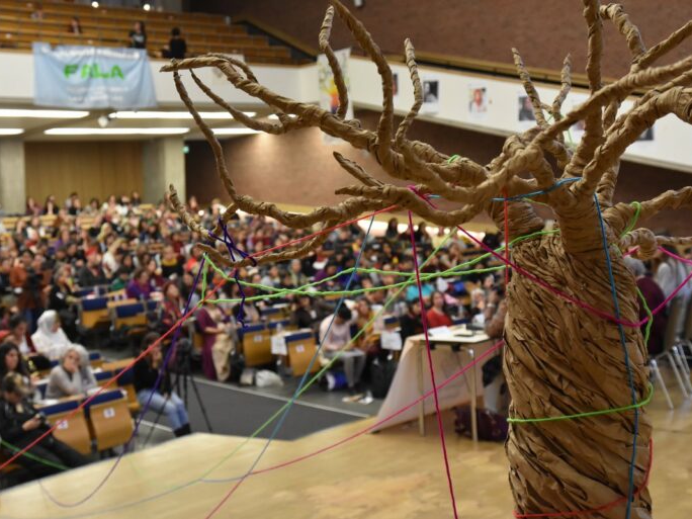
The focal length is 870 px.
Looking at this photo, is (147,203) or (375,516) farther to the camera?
(147,203)

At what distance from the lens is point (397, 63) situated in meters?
17.5

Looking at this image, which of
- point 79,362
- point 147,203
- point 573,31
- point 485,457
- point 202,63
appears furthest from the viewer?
point 147,203

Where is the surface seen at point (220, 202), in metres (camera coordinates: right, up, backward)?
(-3.30, 1.48, -22.72)

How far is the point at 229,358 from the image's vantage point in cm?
966

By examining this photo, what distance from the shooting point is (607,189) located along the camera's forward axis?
2.60m

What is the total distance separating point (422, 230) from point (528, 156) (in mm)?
13980

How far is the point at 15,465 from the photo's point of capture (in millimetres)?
6077

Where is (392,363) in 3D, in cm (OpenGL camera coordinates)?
(46, -105, -874)

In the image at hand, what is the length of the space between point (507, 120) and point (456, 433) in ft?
33.3

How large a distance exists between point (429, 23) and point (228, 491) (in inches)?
599

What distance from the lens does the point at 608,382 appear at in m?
2.33

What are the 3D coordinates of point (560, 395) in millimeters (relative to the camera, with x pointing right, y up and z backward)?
(585, -369, -2374)

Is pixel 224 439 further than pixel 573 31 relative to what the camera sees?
No

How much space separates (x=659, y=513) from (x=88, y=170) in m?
21.6

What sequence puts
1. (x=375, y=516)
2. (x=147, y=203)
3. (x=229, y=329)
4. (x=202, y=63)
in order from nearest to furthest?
(x=202, y=63) → (x=375, y=516) → (x=229, y=329) → (x=147, y=203)

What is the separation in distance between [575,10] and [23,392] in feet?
43.0

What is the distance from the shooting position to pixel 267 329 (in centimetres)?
980

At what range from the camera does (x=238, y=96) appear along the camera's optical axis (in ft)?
59.1

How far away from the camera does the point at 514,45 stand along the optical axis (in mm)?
17126

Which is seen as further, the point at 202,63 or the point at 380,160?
the point at 202,63

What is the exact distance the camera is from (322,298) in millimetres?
10747

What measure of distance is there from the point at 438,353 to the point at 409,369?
0.34 metres
